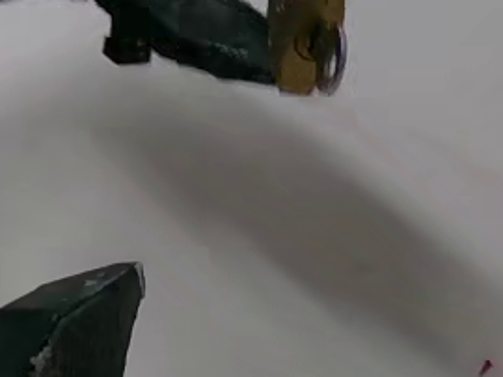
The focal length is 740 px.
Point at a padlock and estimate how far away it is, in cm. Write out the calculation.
Location: (304, 21)
Opposite edges: (269, 24), (343, 24)
Size in the image = 343 - 269 = 74 px
Physical size: about 1.6 cm
Distance from the camera = focal length * physical size / size in the image = 740 * 1.6 / 74 = 16.0 cm
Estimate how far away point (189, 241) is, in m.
0.265
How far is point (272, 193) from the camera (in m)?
0.277
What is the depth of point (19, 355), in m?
0.069
